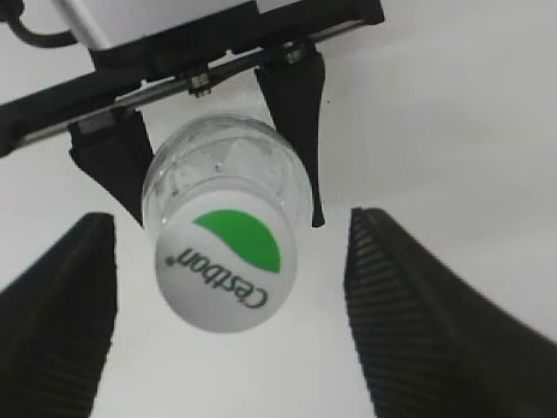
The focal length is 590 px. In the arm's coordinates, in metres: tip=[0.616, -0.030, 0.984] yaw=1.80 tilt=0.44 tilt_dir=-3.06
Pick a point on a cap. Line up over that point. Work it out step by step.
Cap: at (226, 268)
Going straight down, the gripper lands at: (231, 247)
Error right in the picture ≈ -0.001 m
Error up in the picture ≈ -0.004 m
Picture right, in the arm's axes = (cos(yaw), sin(yaw)) = (cos(1.80), sin(1.80)) = (-0.227, 0.974)
Picture up, in the arm's axes = (-sin(yaw), cos(yaw)) = (-0.974, -0.227)
Move = error right × picture right + error up × picture up = -0.001 × (-0.227, 0.974) + (-0.004) × (-0.974, -0.227) = (0.004, 0.000) m
New position = tip + move = (0.616, -0.030) + (0.004, 0.000) = (0.620, -0.030) m
Length of the move = √(0.004² + 0.000²) = 0.004 m
Lined up to begin with (within 0.02 m)? 0.004 < 0.02, so yes
